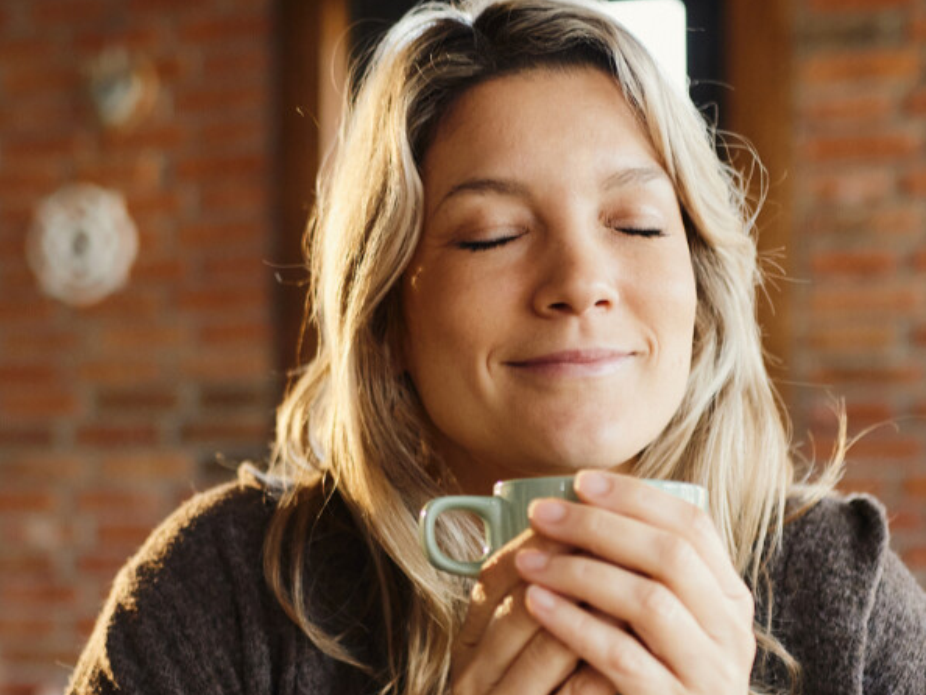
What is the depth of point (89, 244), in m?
3.834
